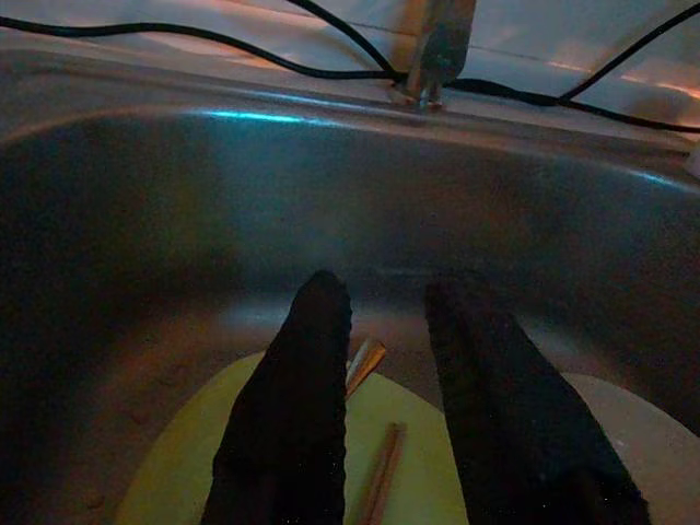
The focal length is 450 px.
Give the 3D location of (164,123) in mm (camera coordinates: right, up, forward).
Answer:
(-102, 76, 237)

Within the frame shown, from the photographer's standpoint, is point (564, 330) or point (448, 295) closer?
point (448, 295)

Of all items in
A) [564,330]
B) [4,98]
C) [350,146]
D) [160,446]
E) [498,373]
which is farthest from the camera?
[564,330]

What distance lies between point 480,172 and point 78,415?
0.284 m

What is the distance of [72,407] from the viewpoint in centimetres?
22.9

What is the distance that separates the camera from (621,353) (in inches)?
14.02

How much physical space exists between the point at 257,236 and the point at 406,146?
0.379 feet

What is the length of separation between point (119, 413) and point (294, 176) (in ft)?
0.565

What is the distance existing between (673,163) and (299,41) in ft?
0.963

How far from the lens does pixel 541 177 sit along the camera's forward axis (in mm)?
313

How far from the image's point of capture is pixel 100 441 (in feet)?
0.764

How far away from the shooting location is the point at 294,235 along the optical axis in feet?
0.994

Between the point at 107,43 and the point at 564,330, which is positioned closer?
the point at 107,43

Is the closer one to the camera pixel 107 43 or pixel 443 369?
pixel 443 369

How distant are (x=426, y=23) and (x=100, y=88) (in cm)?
19.5

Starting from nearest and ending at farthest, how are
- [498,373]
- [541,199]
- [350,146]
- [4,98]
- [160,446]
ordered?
[498,373] < [4,98] < [160,446] < [350,146] < [541,199]

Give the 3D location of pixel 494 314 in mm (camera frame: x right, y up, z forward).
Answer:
(26, -9, 79)

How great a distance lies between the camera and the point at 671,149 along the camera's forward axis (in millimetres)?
348

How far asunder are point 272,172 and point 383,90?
0.109 metres

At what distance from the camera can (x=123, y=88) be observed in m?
0.242

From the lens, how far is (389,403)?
0.968ft

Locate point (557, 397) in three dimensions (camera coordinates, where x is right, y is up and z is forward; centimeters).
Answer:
(2.9, -1.9, 6.3)

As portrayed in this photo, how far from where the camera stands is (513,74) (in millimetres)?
362
